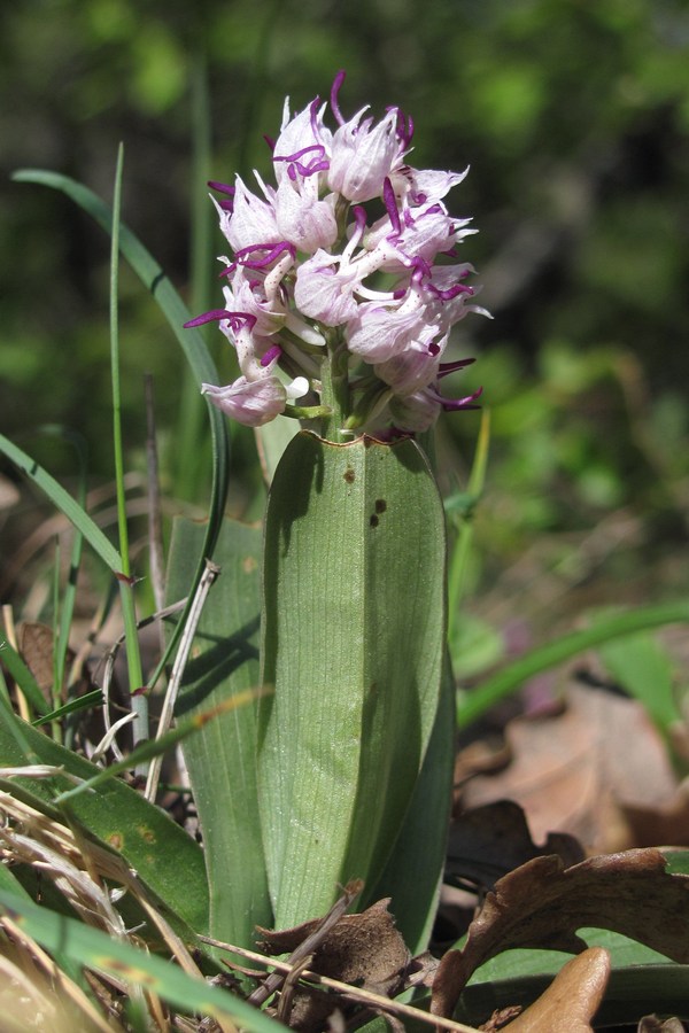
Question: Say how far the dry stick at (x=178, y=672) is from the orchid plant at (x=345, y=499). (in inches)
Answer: 1.8 inches

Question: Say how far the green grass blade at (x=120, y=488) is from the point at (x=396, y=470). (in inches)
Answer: 2.1 inches

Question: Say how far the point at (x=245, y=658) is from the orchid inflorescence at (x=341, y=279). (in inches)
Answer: 2.7 inches

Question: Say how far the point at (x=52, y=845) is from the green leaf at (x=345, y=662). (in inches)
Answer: 2.0 inches

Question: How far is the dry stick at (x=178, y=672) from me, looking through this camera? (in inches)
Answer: 9.5 inches

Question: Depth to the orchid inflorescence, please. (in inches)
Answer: 8.4 inches

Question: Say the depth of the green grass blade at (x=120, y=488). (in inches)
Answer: 9.6 inches

